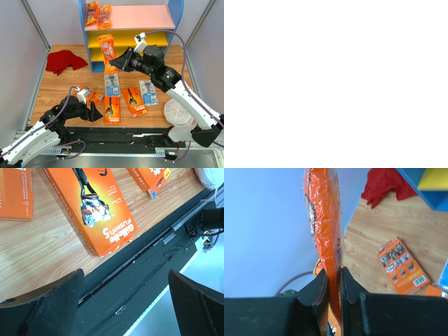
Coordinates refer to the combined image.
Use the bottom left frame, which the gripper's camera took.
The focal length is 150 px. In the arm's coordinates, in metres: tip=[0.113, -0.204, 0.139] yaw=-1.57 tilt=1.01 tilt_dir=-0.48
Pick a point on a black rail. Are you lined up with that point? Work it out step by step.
Black rail: at (143, 258)
Going straight down, the gripper lands at: (79, 262)
Error right in the image ~ 0.148 m
Error up in the image ~ 0.002 m
Image right, in the arm's axes = (cos(yaw), sin(yaw)) = (cos(-1.57), sin(-1.57)) = (0.001, -1.000)
Image up, in the arm's axes = (-sin(yaw), cos(yaw)) = (1.000, 0.001)
Move = error right * image right + error up * image up = 0.148 * (0.001, -1.000) + 0.002 * (1.000, 0.001) = (0.002, -0.148) m
Goal = tip + move = (0.113, -0.204) + (0.002, -0.148) = (0.115, -0.352) m
Length of the move = sqrt(0.002**2 + (-0.148)**2) = 0.148 m
Lined up (within 0.02 m)? 0.148 >= 0.02, so no
